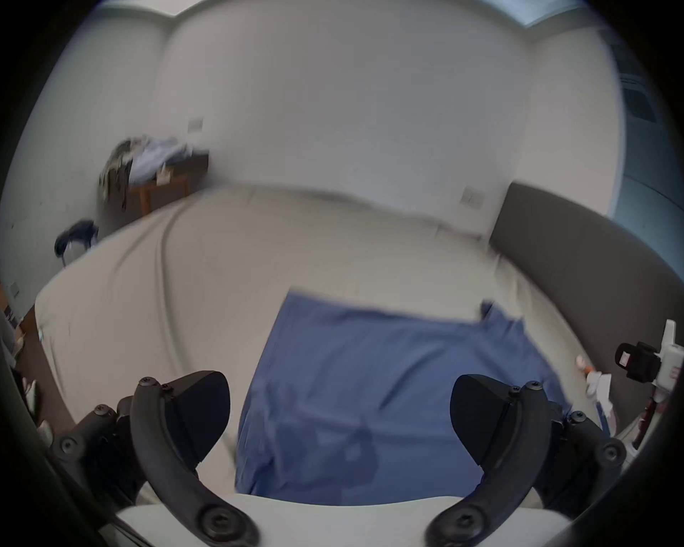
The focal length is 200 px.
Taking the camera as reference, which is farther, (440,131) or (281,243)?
(440,131)

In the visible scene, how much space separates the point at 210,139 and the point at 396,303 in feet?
5.692

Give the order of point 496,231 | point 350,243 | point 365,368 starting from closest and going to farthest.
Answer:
point 365,368 < point 350,243 < point 496,231

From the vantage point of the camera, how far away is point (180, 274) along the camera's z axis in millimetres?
400

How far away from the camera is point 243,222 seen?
72.4 centimetres

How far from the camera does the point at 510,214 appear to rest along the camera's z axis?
1021mm

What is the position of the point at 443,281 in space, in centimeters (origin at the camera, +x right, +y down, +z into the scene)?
(33.4, 2.7, 61.9)

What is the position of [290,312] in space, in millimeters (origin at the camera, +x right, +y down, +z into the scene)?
(-101, 78, 389)

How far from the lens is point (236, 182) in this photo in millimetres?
1320

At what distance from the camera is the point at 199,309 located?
33.7 centimetres

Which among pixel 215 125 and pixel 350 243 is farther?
pixel 215 125

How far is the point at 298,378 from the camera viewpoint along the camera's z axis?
276mm

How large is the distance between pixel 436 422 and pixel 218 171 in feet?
6.047

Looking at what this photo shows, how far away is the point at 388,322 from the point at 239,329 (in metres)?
0.297

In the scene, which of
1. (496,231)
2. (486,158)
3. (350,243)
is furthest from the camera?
(496,231)

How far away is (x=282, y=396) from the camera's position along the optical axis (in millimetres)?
246

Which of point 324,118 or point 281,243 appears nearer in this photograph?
point 281,243

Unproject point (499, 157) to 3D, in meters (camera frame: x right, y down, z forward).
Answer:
(1.093, -0.811, 0.982)

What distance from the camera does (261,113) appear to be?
1.045m

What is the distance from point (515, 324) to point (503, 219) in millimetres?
1038

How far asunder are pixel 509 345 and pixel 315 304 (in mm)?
506

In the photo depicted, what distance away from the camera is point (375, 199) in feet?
4.252

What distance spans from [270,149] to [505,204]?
1.688 metres
